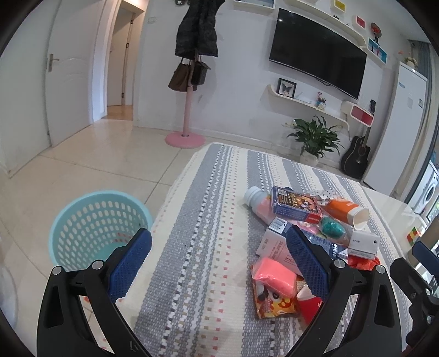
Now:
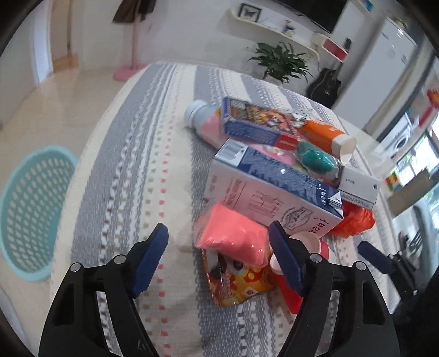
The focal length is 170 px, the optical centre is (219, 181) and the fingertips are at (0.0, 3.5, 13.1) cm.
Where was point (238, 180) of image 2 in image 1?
[280, 242]
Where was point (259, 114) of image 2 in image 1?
[296, 199]
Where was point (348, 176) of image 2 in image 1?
[355, 237]
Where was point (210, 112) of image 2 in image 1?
[263, 196]
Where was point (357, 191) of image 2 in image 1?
[361, 247]
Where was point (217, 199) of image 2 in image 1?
[266, 254]
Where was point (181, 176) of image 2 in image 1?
[241, 239]
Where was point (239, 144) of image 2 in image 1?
[282, 220]
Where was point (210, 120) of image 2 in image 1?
[263, 202]
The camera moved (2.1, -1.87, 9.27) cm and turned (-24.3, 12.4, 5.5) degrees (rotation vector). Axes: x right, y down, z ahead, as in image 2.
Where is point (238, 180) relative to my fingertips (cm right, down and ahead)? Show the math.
Match in image 1: (280, 242)
Lens distortion: too large to triangulate
Estimated depth ≈ 13.8 cm
Right of the camera = (x - centre x) · depth / focal length = (238 - 219) · 13.8 / 170 = 1.5 cm
Down from the camera = (y - centre y) · depth / focal length = (180 - 181) · 13.8 / 170 = -0.1 cm
From the fingertips = (right, down, depth) - fingertips = (1.5, -0.1, 13.8) - (0.0, 3.5, 13.1) = (1.5, -3.6, 0.7) cm
If I closed now, would that point be between the fingertips? no
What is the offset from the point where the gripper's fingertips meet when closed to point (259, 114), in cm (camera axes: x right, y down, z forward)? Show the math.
Match in image 1: (296, 199)
Lens distortion: small
With the camera's turn undone = (296, 199) rotated by (24.3, -12.4, -5.5) degrees = (255, 120)
Shift in y = 120 - 114 = 6 px, too small to triangulate
Estimated depth ≈ 17.7 cm
Right of the camera ≈ 4.5 cm
Down from the camera ≈ -7.7 cm
From the fingertips = (right, down, depth) - fingertips = (4.5, -7.7, 17.7) - (0.0, 3.5, 13.1) = (4.5, -11.2, 4.6) cm
If I closed now, would that point be between the fingertips? no
